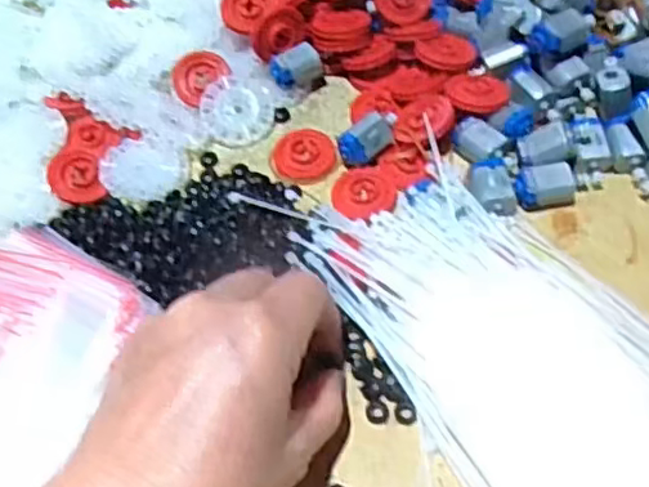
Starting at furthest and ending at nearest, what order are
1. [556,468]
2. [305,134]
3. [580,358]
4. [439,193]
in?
1. [305,134]
2. [439,193]
3. [580,358]
4. [556,468]

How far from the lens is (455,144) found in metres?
0.392

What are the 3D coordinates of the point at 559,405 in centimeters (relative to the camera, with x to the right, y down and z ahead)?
(9.6, 6.6, 31.1)

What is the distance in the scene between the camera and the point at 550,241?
0.363 metres

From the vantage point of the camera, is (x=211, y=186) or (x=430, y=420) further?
(x=211, y=186)

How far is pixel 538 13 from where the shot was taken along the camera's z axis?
389 mm

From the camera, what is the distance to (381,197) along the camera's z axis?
1.247 ft

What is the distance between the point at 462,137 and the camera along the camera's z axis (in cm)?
38.9

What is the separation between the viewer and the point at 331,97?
1.408 ft

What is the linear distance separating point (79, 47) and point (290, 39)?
0.121m

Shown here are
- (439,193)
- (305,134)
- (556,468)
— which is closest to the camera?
(556,468)

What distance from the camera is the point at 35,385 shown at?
32.3 centimetres

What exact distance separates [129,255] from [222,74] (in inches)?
4.82

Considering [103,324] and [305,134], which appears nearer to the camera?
[103,324]

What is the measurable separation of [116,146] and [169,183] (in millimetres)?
37

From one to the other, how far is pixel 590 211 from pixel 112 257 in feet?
0.761

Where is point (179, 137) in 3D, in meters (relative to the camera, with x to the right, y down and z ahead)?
(-0.077, -0.057, 0.402)

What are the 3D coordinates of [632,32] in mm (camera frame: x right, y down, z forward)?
(166, -113, 411)

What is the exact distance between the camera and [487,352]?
0.324 meters

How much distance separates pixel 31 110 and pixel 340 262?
0.198 metres

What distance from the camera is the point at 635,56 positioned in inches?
15.14

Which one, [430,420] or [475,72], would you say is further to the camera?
[475,72]

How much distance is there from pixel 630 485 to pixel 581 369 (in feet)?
0.167
